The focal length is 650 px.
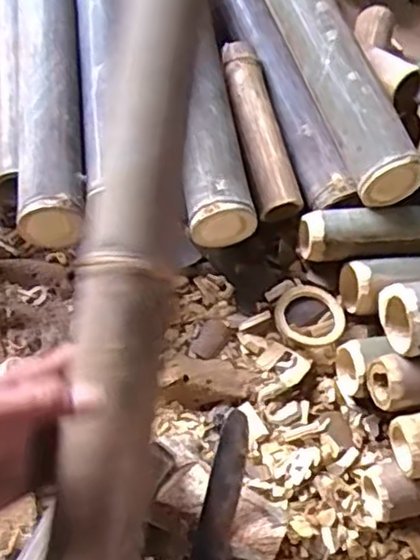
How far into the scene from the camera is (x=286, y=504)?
2.215 ft

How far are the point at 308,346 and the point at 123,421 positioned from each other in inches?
14.54

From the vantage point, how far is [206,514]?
0.60 metres

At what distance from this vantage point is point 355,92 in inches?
30.29

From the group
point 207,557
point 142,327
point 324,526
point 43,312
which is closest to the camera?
point 142,327

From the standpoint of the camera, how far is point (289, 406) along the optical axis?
71.9 cm

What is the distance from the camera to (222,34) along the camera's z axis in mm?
833

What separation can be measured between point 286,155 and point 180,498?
44.3 cm

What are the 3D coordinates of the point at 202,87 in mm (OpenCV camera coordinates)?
(-10, -222, 768)

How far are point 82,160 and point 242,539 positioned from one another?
418 millimetres

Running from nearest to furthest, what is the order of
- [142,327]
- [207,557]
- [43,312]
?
[142,327]
[207,557]
[43,312]

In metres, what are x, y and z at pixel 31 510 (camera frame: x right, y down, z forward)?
(-0.180, 0.234, 0.631)

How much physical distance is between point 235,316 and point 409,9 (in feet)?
2.02

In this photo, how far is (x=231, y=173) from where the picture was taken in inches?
28.47

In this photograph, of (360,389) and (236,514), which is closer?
(236,514)

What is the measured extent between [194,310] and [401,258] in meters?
0.25

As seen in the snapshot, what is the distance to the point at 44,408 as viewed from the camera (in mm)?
368

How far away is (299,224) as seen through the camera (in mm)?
811

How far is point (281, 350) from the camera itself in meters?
0.74

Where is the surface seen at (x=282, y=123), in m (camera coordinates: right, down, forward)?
(0.092, -0.199, 0.854)

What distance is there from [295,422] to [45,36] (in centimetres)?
52.4

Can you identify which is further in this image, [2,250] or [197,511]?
[2,250]

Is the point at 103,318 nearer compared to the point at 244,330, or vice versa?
the point at 103,318
